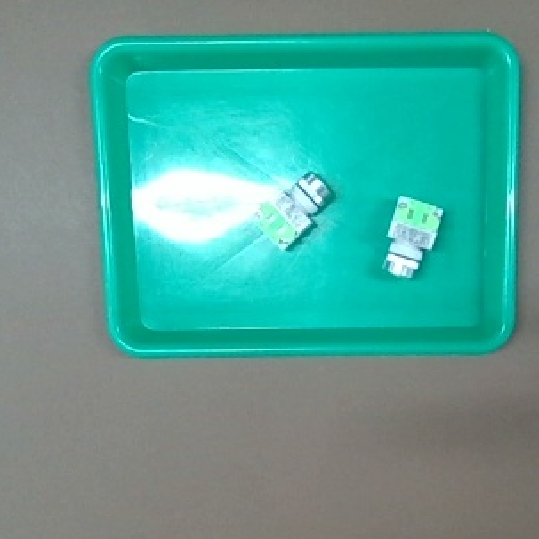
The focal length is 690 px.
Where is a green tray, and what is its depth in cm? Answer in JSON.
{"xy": [201, 289], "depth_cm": 59.0}
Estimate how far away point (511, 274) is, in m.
0.57
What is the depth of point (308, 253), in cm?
58.5
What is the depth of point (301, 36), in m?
0.53
